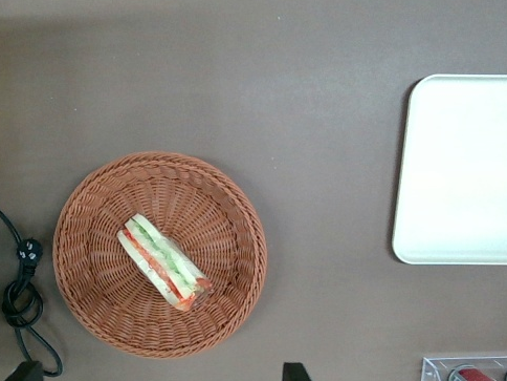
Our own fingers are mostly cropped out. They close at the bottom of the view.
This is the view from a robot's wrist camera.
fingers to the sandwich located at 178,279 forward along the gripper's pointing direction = 333mm
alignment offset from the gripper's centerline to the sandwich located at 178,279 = Left 8mm, down 55mm
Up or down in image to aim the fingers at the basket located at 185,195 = Up
